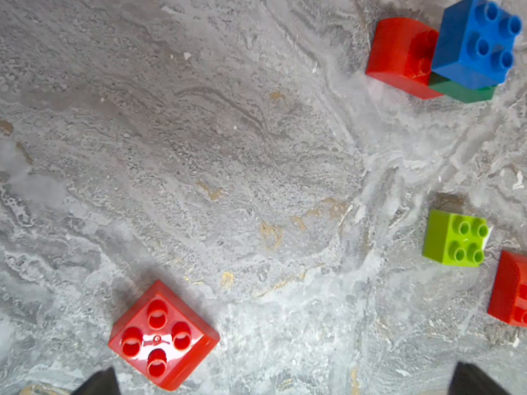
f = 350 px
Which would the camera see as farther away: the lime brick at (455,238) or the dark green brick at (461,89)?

The lime brick

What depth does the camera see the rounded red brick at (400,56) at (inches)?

About 8 inches

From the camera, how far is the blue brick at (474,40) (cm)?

About 16 centimeters

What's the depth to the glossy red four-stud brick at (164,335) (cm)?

About 16 centimeters

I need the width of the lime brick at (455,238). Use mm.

About 39 millimeters

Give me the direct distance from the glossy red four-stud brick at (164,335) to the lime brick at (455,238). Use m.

About 0.18 meters

